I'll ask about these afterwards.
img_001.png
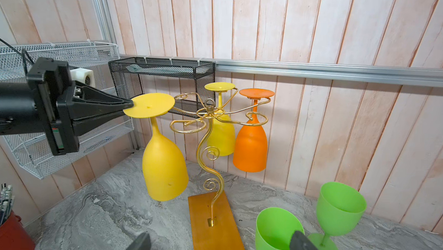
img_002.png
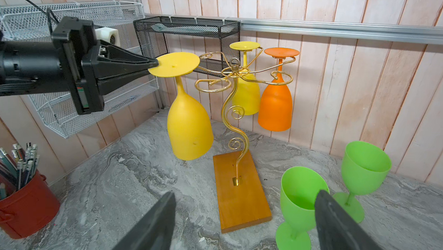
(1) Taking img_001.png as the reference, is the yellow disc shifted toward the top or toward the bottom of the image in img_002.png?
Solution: toward the top
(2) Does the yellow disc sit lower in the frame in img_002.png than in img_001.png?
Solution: no
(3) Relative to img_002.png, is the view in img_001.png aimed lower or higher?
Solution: higher
